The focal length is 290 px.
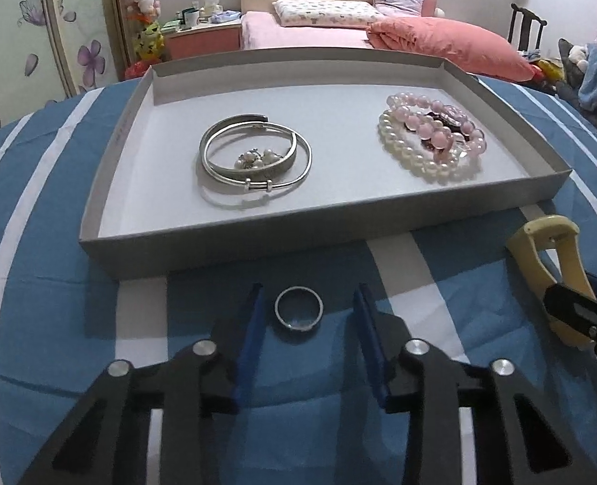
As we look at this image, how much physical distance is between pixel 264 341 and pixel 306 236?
50mm

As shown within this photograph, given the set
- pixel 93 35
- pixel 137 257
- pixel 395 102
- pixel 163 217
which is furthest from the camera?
pixel 93 35

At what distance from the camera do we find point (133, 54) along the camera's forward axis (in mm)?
1516

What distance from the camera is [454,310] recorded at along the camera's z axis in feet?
0.42

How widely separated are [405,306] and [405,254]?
30 millimetres

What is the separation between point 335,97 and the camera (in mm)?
242

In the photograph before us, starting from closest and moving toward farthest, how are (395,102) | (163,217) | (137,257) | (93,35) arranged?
1. (137,257)
2. (163,217)
3. (395,102)
4. (93,35)

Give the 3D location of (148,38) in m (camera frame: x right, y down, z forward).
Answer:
(-0.991, -1.284, 1.368)

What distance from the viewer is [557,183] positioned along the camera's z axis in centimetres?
15.9

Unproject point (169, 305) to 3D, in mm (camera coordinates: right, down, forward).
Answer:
(-61, 30, 127)

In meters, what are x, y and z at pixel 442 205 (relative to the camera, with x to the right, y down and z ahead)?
(0.074, -0.018, 0.138)

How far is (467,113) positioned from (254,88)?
0.720 feet

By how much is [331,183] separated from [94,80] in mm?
1790

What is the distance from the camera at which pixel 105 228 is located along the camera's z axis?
129 millimetres

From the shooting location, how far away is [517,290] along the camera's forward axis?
135mm

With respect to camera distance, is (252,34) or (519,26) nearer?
(252,34)

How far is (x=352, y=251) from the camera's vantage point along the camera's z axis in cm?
14.8

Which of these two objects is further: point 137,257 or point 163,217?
point 163,217

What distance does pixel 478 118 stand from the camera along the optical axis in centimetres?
24.3

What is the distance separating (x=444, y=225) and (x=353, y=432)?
12.4cm

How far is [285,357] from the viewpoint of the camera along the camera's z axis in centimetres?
11.7

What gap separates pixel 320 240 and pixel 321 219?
18mm
